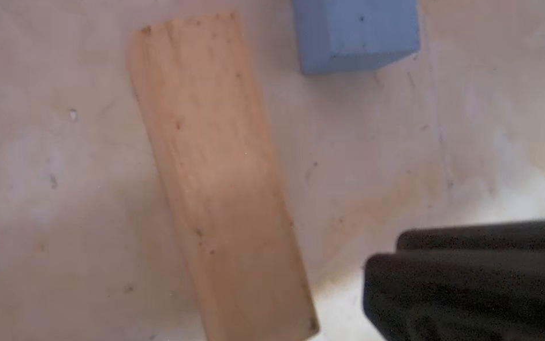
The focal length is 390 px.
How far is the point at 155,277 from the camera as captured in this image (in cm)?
9.0

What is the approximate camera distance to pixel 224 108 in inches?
3.50

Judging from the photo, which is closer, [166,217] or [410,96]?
[166,217]

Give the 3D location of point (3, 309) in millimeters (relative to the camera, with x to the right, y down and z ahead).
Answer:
(-58, 28, 71)

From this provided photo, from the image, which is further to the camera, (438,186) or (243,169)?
(438,186)

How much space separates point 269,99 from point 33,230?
0.222 feet

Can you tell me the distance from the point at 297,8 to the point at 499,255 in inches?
2.90

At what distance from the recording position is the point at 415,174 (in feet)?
0.444

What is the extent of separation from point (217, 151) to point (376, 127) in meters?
0.059

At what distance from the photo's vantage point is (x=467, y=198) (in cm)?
14.6

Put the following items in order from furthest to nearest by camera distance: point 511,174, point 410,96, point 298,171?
point 511,174, point 410,96, point 298,171

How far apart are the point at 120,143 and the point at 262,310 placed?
0.050 meters

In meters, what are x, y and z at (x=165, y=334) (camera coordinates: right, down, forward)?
(-0.027, 0.038, 0.090)

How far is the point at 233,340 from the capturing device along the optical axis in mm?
84

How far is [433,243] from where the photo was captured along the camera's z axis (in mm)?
88

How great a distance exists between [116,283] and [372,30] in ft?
0.283

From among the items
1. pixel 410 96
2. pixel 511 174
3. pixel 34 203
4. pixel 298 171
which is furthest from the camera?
pixel 511 174

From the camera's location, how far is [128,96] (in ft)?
0.298

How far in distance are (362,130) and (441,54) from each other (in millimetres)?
39

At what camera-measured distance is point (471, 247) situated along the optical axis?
0.083m

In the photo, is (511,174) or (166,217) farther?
(511,174)

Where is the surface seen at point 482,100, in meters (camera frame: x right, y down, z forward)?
(0.066, -0.020, 0.153)

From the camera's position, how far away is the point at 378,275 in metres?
0.087
